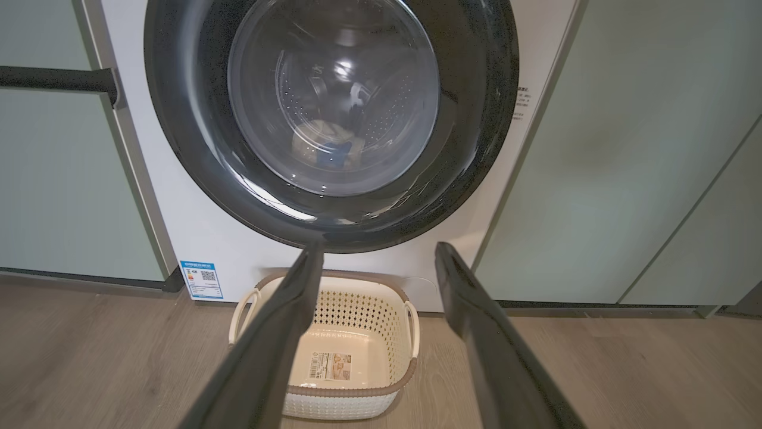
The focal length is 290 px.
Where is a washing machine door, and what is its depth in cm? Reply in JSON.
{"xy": [477, 118], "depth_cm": 39.3}
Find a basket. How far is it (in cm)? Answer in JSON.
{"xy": [362, 306], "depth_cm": 61.5}
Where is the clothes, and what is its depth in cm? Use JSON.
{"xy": [327, 146], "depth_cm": 46.7}
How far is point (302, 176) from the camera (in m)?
0.49
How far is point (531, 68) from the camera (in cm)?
38.5
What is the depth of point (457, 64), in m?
0.36
